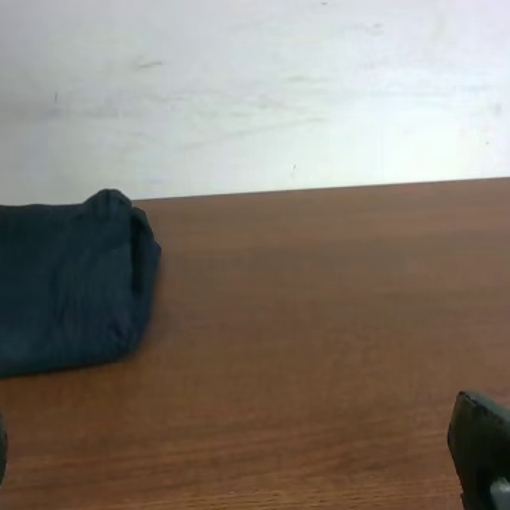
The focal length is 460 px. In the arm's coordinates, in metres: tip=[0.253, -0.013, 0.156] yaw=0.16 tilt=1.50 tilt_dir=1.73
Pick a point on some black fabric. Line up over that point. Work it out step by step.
Black fabric: pixel (7, 295)
Spot straight below the gripper: below the image
Gap right in the image ≈ -0.184 m
Gap up in the image ≈ 0.237 m
Image right, in the arm's axes = (cos(yaw), sin(yaw)) = (cos(0.16), sin(0.16)) = (0.987, 0.159)
Image up, in the arm's axes = (-sin(yaw), cos(yaw)) = (-0.159, 0.987)
Move = gap right × image right + gap up × image up = -0.184 × (0.987, 0.159) + 0.237 × (-0.159, 0.987) = (-0.219, 0.205) m
Goal = tip + move = (0.253, -0.013) + (-0.219, 0.205) = (0.034, 0.192) m
Distance to move = √((-0.219)² + 0.205²) = 0.300 m
Lined up already (within 0.02 m)? 0.300 ≥ 0.02, so no
